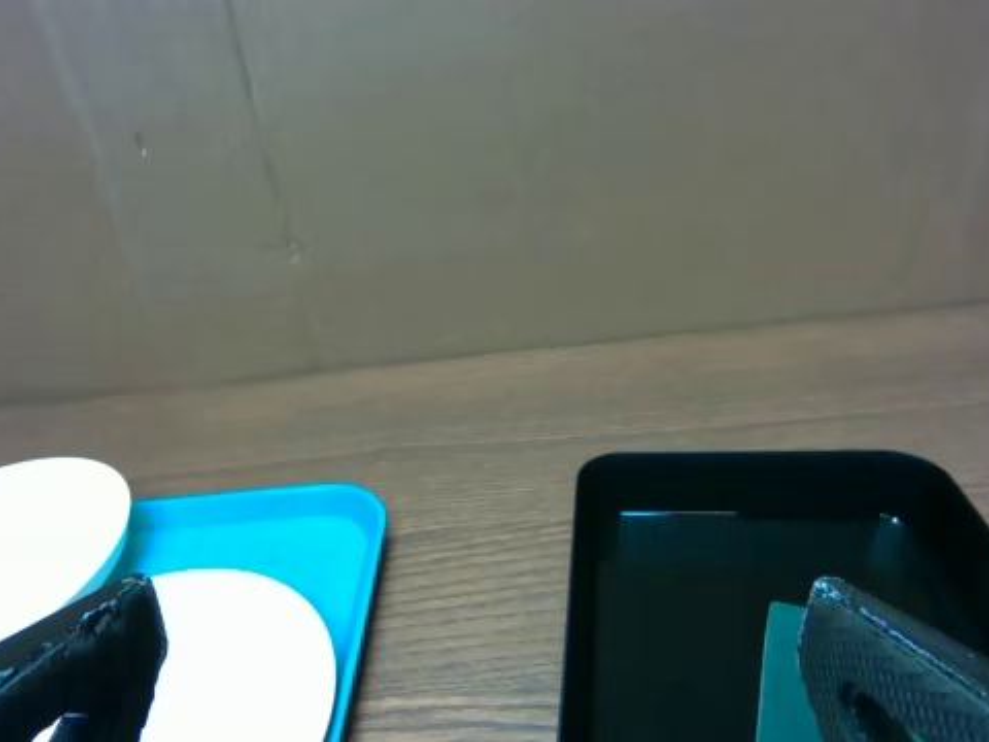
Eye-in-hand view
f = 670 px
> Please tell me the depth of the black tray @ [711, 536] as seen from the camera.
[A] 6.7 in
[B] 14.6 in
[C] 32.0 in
B
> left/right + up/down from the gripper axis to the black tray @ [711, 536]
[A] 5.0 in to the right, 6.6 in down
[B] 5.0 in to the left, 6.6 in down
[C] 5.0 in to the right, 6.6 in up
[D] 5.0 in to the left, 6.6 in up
A
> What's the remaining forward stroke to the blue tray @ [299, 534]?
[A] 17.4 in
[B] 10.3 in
B
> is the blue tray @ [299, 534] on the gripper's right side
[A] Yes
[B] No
B
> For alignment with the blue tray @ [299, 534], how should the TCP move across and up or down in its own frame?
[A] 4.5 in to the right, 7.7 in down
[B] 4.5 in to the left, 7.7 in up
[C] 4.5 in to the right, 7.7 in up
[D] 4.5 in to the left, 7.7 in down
D
